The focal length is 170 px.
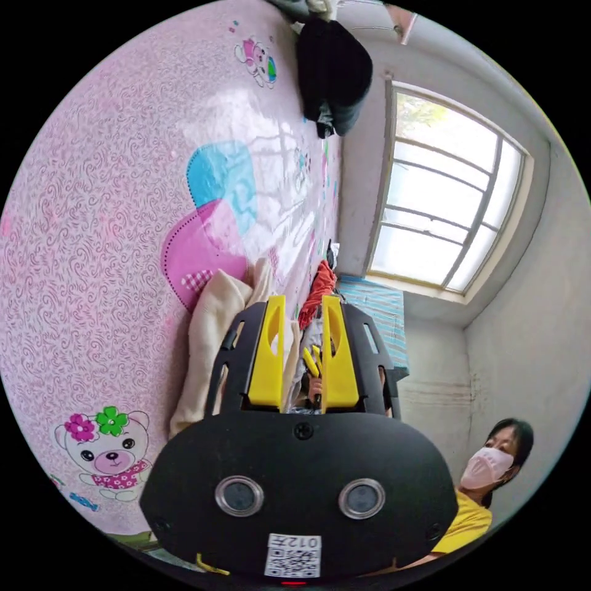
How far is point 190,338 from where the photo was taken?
15.2 centimetres

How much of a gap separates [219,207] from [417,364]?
3.036 metres

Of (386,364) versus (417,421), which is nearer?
(386,364)

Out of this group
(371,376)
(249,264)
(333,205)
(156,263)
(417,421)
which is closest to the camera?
(371,376)

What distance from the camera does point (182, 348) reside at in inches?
6.26

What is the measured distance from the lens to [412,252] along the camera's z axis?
2100mm

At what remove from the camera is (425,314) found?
100.29 inches

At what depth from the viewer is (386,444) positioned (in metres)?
0.040

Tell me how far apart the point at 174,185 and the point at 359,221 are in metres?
2.076

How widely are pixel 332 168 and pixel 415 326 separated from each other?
2.814 metres

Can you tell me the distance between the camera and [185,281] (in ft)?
0.501

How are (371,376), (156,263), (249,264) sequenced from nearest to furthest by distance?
(371,376), (156,263), (249,264)

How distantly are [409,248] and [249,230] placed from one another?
2535 millimetres

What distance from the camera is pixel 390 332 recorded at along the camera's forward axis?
1.836 meters

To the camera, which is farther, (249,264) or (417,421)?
(417,421)

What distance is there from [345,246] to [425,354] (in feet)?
7.085

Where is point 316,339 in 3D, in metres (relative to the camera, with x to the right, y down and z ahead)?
(0.084, 0.174, 0.771)

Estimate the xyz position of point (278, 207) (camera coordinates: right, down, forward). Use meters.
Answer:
(-0.041, -0.194, 0.326)

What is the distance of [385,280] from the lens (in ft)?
8.161

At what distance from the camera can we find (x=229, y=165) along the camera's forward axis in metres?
0.162

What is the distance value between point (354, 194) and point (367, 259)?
873 millimetres

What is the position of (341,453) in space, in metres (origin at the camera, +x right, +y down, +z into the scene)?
(0.013, 0.047, 0.040)

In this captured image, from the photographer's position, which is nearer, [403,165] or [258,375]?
[258,375]
